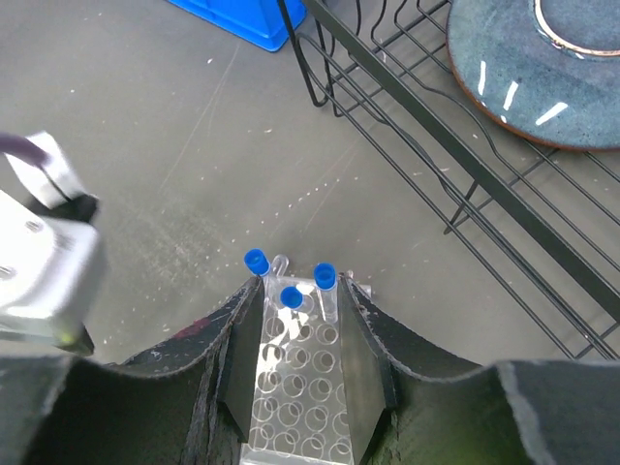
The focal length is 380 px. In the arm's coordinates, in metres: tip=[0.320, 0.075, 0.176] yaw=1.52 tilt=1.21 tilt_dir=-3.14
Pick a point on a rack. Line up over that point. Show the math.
Rack: pixel (517, 198)
Going straight down, the gripper lands at: (329, 326)
Offset right in the picture ≈ 0.088 m
Offset up in the picture ≈ 0.036 m
Picture right, in the arm's axes = (cos(yaw), sin(yaw)) = (cos(1.52), sin(1.52)) = (0.051, 0.999)
Picture up, in the arm's axes = (-sin(yaw), cos(yaw)) = (-0.999, 0.051)
Move = offset right · picture right + offset up · picture up = 0.088 · (0.051, 0.999) + 0.036 · (-0.999, 0.051) = (-0.031, 0.090) m
New position = tip + move = (0.320, 0.075) + (-0.031, 0.090) = (0.289, 0.165) m
Distance to move = √((-0.031)² + 0.090²) = 0.095 m
Lined up to begin with (within 0.02 m)? 0.095 ≥ 0.02, so no
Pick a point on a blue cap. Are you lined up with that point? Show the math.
Blue cap: pixel (324, 271)
Going straight down, the gripper lands at: (329, 326)
Offset right in the picture ≈ 0.003 m
Offset up in the picture ≈ 0.024 m
Picture right, in the arm's axes = (cos(yaw), sin(yaw)) = (cos(1.52), sin(1.52)) = (0.051, 0.999)
Picture up, in the arm's axes = (-sin(yaw), cos(yaw)) = (-0.999, 0.051)
Move = offset right · picture right + offset up · picture up = 0.003 · (0.051, 0.999) + 0.024 · (-0.999, 0.051) = (-0.024, 0.004) m
New position = tip + move = (0.320, 0.075) + (-0.024, 0.004) = (0.296, 0.079) m
Distance to move = √((-0.024)² + 0.004²) = 0.024 m
Lined up (within 0.02 m)? 0.024 ≥ 0.02, so no
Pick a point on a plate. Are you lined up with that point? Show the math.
Plate: pixel (537, 62)
Going straight down, the gripper lands at: (329, 326)
Offset right in the picture ≈ 0.163 m
Offset up in the picture ≈ 0.187 m
Picture right, in the arm's axes = (cos(yaw), sin(yaw)) = (cos(1.52), sin(1.52)) = (0.051, 0.999)
Picture up, in the arm's axes = (-sin(yaw), cos(yaw)) = (-0.999, 0.051)
Move = offset right · picture right + offset up · picture up = 0.163 · (0.051, 0.999) + 0.187 · (-0.999, 0.051) = (-0.179, 0.172) m
New position = tip + move = (0.320, 0.075) + (-0.179, 0.172) = (0.141, 0.247) m
Distance to move = √((-0.179)² + 0.172²) = 0.248 m
Lined up (within 0.02 m)? 0.248 ≥ 0.02, so no
